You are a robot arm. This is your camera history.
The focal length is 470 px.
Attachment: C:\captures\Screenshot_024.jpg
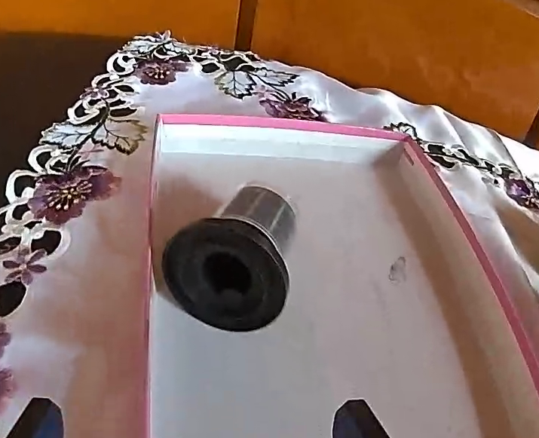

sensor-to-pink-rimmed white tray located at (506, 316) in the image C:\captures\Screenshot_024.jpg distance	0.230 m.
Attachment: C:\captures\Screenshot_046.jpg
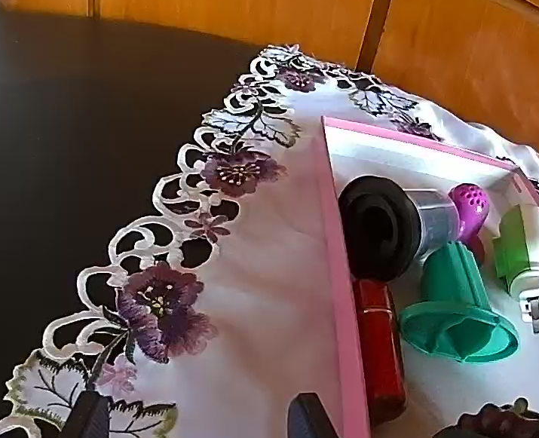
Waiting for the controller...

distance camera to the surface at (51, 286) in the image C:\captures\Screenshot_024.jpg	0.222 m.
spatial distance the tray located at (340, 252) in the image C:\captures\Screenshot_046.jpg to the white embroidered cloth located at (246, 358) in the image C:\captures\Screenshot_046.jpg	0.073 m.
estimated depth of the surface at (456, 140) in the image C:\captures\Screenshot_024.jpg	0.435 m.
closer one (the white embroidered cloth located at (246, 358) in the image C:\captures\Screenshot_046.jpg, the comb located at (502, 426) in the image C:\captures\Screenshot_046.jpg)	The comb.
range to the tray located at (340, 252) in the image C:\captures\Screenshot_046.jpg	0.240 m.
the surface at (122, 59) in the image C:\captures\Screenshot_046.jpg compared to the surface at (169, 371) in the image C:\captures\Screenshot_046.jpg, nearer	The surface at (169, 371) in the image C:\captures\Screenshot_046.jpg.
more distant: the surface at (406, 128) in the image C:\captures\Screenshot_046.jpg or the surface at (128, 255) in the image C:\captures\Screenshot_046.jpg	The surface at (406, 128) in the image C:\captures\Screenshot_046.jpg.
